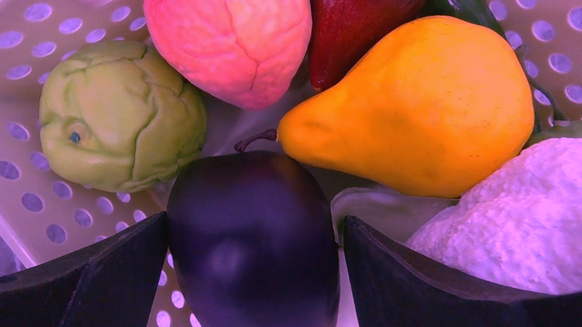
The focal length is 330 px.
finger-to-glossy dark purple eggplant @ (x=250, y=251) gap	3 cm
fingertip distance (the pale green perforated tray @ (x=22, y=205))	9 cm
